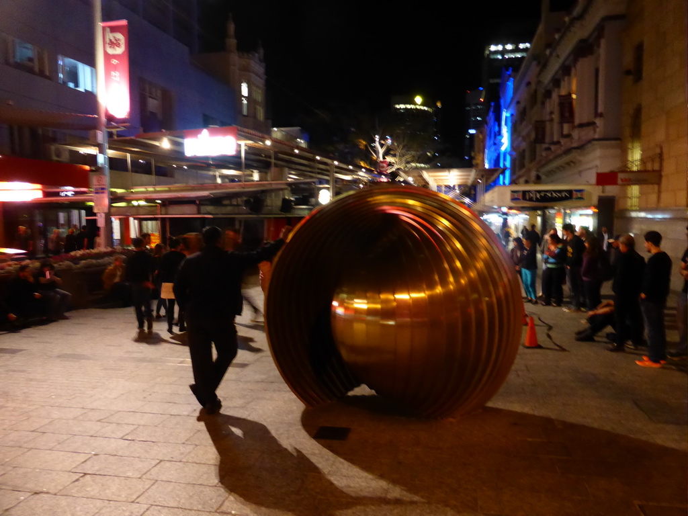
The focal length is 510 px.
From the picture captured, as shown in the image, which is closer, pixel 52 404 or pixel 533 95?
pixel 52 404

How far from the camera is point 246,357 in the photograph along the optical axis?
7312 mm

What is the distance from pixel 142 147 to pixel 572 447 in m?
15.4

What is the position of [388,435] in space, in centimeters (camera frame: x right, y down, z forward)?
(40, 158, 457)

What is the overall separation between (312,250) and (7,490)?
3.15 m

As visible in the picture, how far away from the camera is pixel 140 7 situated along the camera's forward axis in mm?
25672

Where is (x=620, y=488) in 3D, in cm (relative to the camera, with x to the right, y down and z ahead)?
(197, 164, 364)

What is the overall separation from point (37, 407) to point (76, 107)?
1870 centimetres

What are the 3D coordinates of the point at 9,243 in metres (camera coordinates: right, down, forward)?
(-13.15, -0.57, 20.11)

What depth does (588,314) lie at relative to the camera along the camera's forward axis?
8.20 meters

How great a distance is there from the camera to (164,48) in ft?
85.6

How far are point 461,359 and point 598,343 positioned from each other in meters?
4.58

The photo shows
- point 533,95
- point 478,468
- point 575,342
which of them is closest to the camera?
point 478,468

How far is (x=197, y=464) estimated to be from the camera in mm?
4086

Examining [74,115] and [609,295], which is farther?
[74,115]

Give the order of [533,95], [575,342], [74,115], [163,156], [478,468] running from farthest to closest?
1. [533,95]
2. [163,156]
3. [74,115]
4. [575,342]
5. [478,468]

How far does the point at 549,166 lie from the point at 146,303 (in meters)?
22.1

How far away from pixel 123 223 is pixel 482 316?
63.2ft

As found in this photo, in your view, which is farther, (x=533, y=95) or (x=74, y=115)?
(x=533, y=95)

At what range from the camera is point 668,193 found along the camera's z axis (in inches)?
527

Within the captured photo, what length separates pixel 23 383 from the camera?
6203 millimetres

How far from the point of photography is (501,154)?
5141 centimetres

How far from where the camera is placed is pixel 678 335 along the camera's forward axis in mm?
8445
